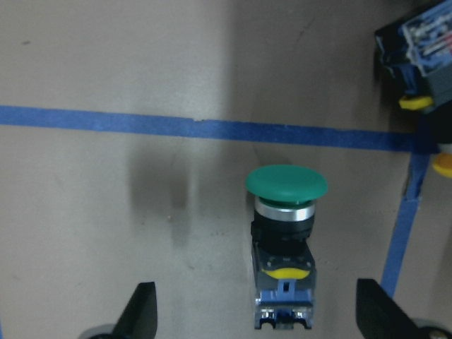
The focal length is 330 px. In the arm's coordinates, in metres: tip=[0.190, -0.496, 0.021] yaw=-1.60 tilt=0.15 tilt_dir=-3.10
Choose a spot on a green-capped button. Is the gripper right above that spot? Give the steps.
Green-capped button: at (291, 183)
Spot straight below the gripper: (253, 287)
Gap right in the image ≈ 0.019 m
Gap up in the image ≈ 0.052 m
Image right, in the arm's axes = (cos(yaw), sin(yaw)) = (cos(-1.60), sin(-1.60)) = (-0.029, -1.000)
Image up, in the arm's axes = (-sin(yaw), cos(yaw)) = (1.000, -0.029)
Move = gap right * image right + gap up * image up = 0.019 * (-0.029, -1.000) + 0.052 * (1.000, -0.029) = (0.051, -0.021) m
Target = tip + move = (0.190, -0.496) + (0.051, -0.021) = (0.241, -0.517) m
Distance to move = sqrt(0.051^2 + (-0.021)^2) = 0.055 m
Lined up (within 0.02 m)? 0.055 >= 0.02, so no
